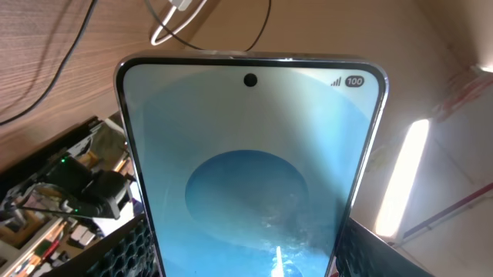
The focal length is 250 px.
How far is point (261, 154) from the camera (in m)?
0.073
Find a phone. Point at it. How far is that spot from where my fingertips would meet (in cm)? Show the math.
Where the fingertips would meet: pixel (244, 227), depth ~ 9.5 cm
Phone: pixel (250, 124), depth ~ 6.9 cm
Ahead = object depth - fingertip depth = 6.9 - 9.5 = -2.6 cm
Right of the fingertips ~ 0.2 cm
Down from the fingertips ~ -3.8 cm
Total distance = sqrt(ahead**2 + right**2 + down**2) = sqrt((-2.6)**2 + 0.2**2 + (-3.8)**2) = 4.6 cm
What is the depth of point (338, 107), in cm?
6.6
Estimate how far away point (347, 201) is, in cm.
8.0
